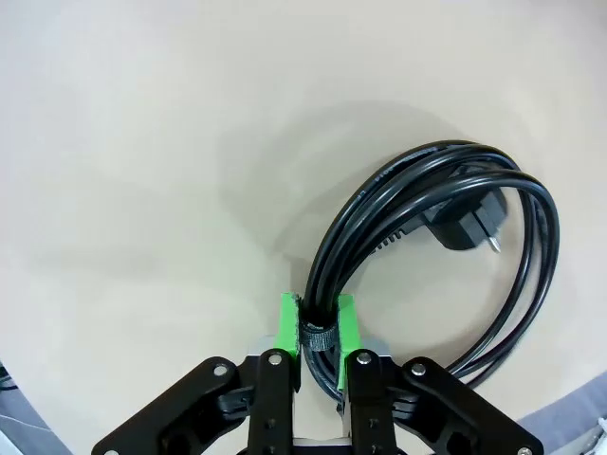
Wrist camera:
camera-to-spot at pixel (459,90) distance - 13.7 centimetres.
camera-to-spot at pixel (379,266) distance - 16.6 centimetres.
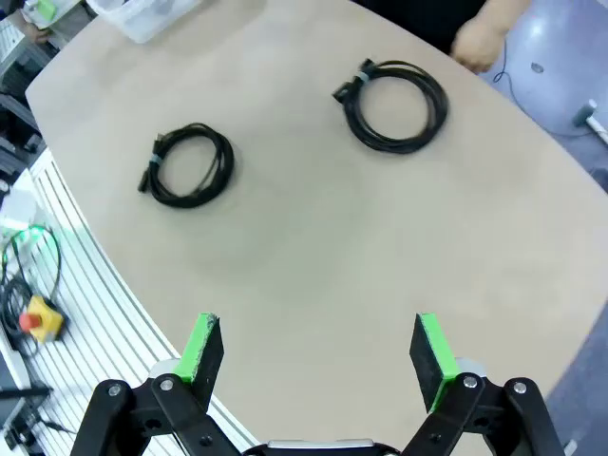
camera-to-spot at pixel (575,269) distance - 36.8 centimetres.
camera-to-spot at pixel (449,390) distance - 8.9 centimetres.
